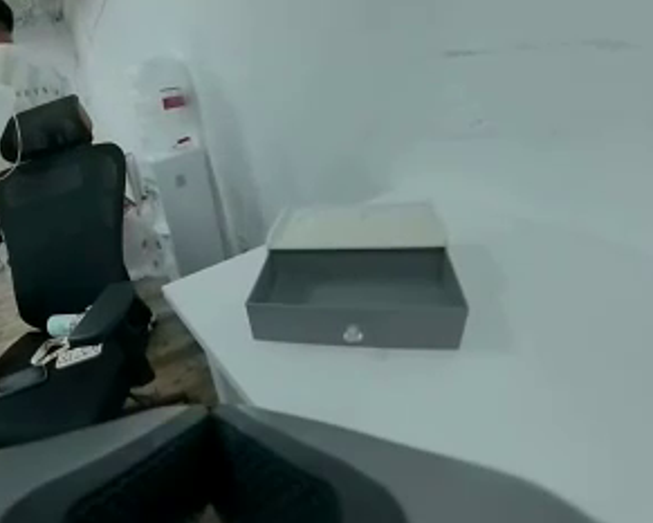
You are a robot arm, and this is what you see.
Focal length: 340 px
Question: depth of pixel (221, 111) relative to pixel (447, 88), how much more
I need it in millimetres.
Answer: Roughly 549 mm farther from the camera.

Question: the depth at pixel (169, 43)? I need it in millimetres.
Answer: Approximately 1225 mm.

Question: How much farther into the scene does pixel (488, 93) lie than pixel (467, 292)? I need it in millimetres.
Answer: Around 156 mm deeper.

